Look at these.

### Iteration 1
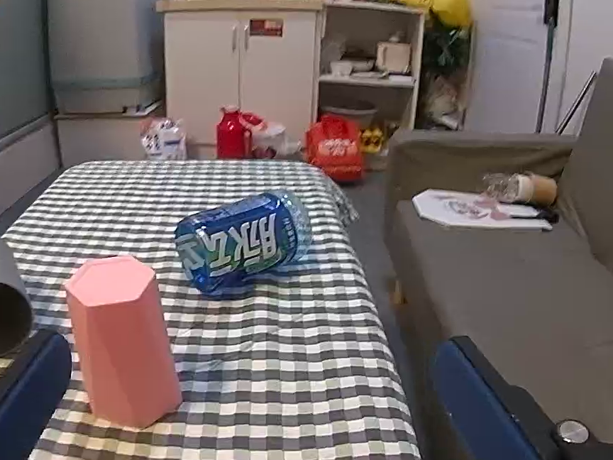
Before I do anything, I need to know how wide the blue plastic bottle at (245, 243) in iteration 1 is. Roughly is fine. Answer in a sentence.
To grasp the blue plastic bottle at (245, 243) in iteration 1, the gripper must open about 7 cm.


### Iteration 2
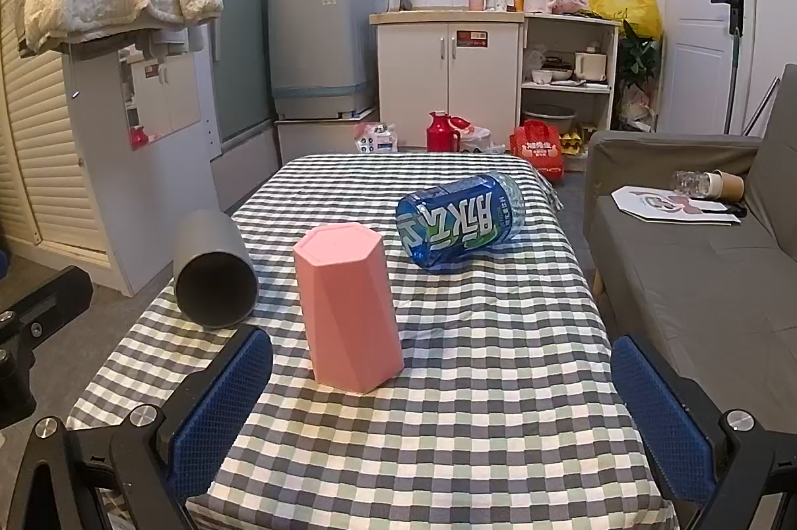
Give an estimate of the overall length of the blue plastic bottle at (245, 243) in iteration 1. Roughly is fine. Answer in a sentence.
Measured end to end, the blue plastic bottle at (245, 243) in iteration 1 is approximately 12 cm.

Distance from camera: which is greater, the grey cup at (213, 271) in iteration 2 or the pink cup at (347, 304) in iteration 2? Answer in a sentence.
When the grey cup at (213, 271) in iteration 2 and the pink cup at (347, 304) in iteration 2 are compared by camera distance, the farther is the grey cup.

